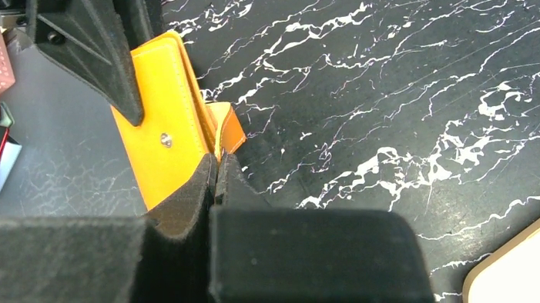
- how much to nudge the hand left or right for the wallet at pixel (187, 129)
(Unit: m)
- 0.017 m left, roughly.
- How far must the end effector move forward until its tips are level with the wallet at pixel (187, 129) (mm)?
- Something like 25 mm.
